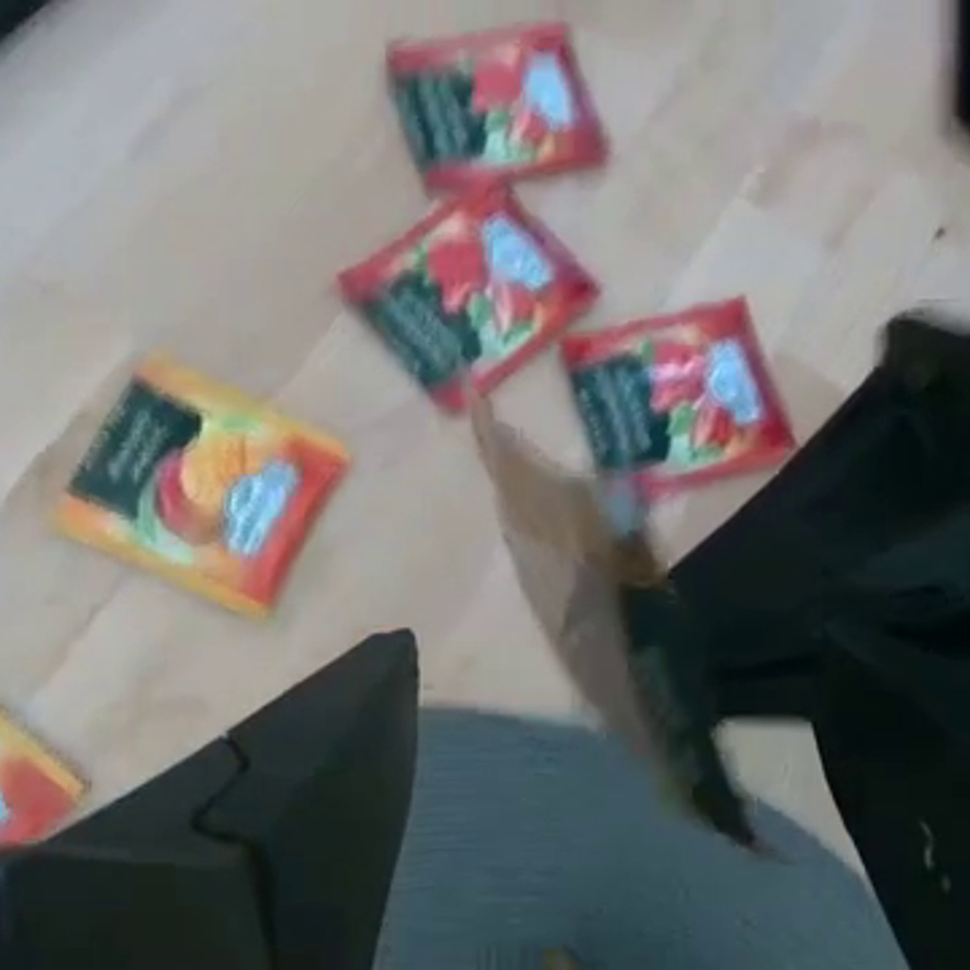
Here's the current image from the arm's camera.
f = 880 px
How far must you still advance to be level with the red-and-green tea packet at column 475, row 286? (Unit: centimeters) About 23cm along the axis.
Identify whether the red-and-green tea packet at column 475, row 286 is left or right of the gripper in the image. left
